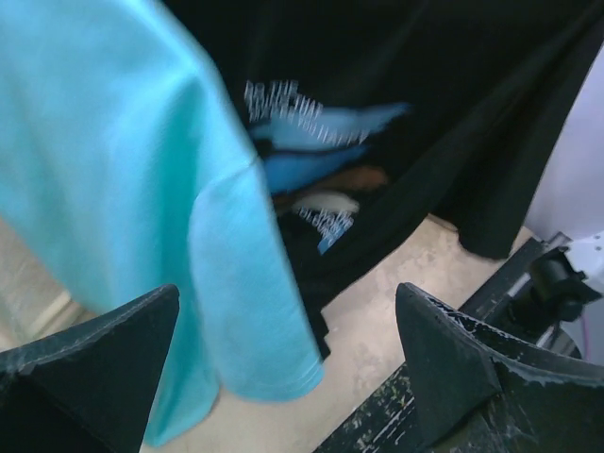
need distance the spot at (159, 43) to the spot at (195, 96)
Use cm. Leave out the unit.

2.4

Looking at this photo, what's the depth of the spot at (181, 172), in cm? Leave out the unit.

17.7

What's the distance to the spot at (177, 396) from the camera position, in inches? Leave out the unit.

16.3

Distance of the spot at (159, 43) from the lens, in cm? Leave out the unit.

14.5

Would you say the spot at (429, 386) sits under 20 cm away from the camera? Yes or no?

Yes.

